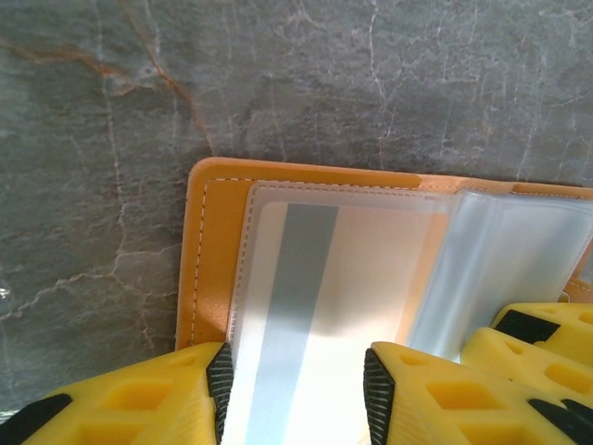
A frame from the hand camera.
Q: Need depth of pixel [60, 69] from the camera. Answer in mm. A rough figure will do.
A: ~61 mm
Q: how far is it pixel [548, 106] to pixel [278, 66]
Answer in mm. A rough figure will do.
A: ~92 mm
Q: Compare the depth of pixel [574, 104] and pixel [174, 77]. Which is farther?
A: pixel [574, 104]
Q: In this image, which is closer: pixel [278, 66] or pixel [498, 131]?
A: pixel [278, 66]
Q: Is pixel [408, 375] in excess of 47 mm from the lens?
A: yes
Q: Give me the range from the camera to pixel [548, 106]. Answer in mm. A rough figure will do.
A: ~114 mm
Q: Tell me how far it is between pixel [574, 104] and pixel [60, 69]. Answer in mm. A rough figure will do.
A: ~145 mm
